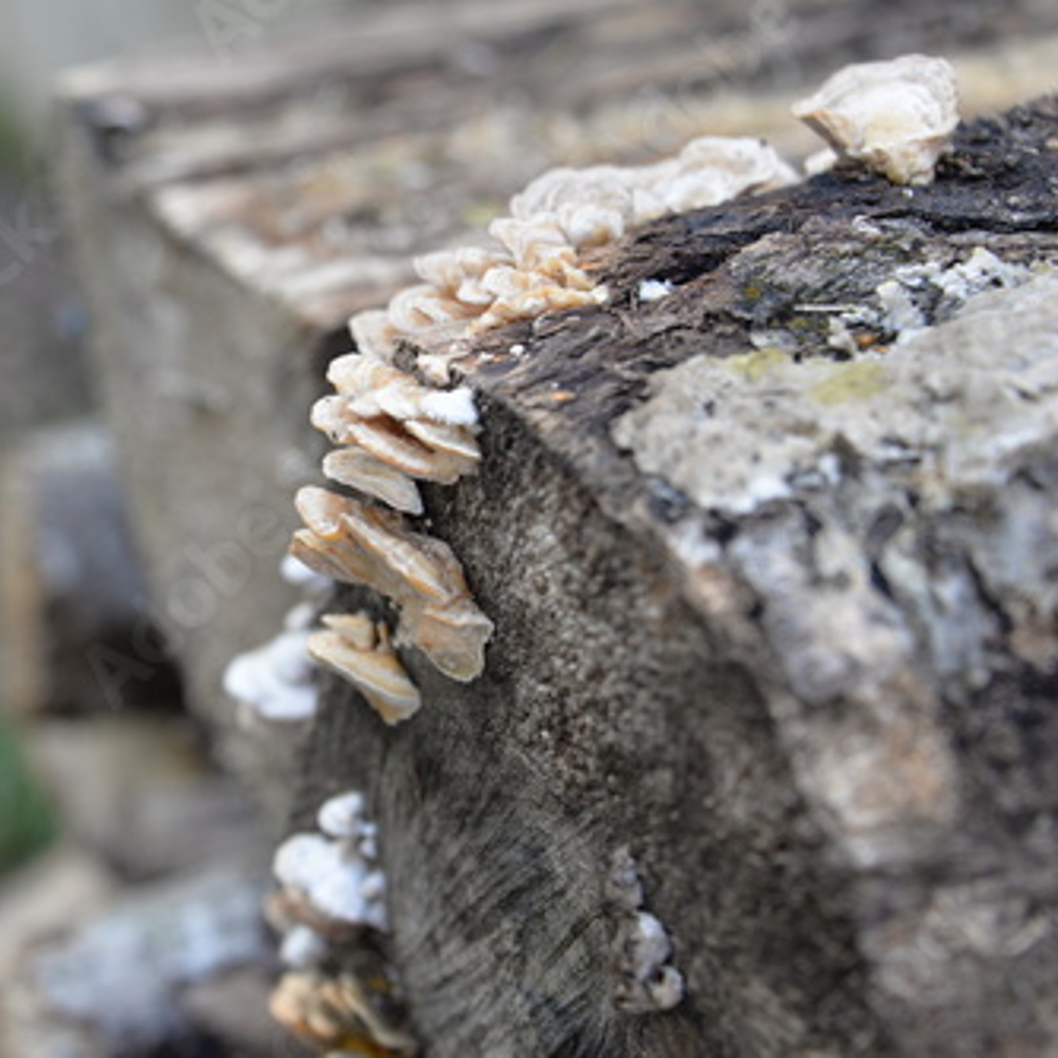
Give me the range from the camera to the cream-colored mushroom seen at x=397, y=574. Maybe 29.7 cm.
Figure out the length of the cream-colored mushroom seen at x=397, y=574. About 3.2 cm.
